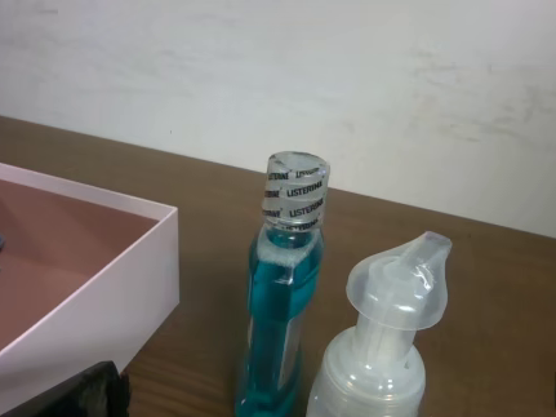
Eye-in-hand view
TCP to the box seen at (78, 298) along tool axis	11.2 cm.
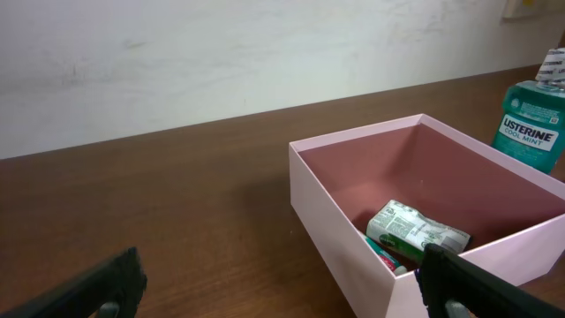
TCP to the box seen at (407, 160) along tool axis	29.2 cm.
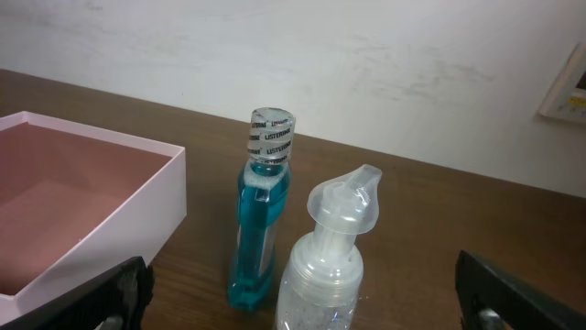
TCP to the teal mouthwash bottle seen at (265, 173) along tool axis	11.6 cm.
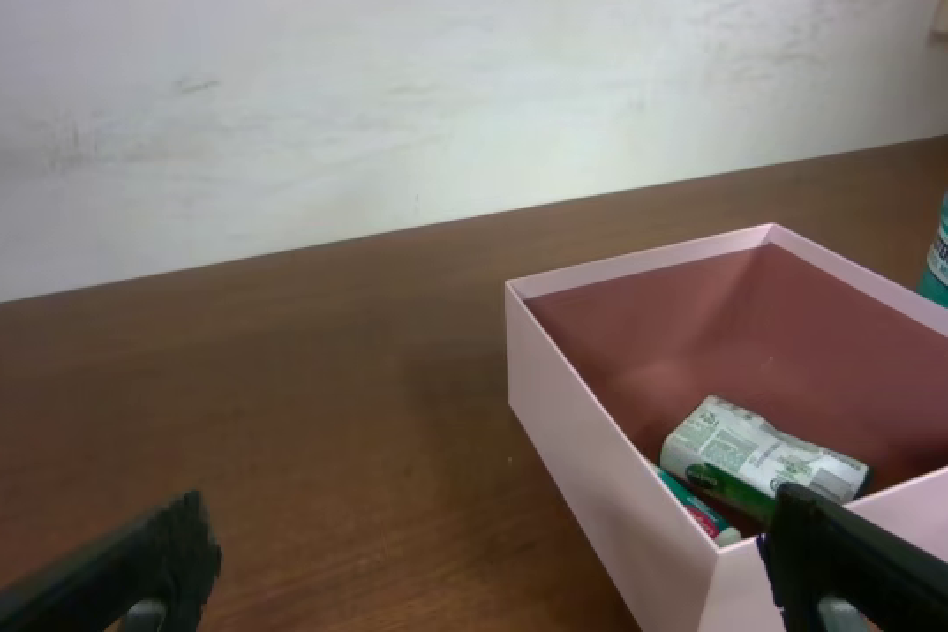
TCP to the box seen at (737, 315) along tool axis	29.1 cm.
